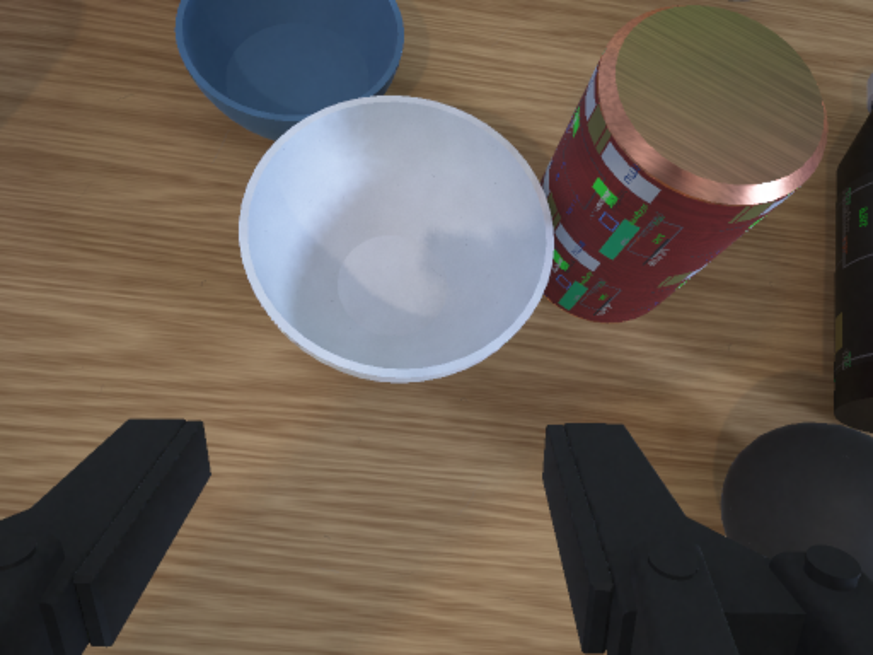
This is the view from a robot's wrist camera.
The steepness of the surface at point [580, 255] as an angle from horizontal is 90 deg.
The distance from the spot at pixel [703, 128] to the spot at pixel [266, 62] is 21cm.
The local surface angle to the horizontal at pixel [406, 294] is 0 deg.
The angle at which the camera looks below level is 70 deg.
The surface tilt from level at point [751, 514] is 76 deg.
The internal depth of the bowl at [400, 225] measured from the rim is 5cm.
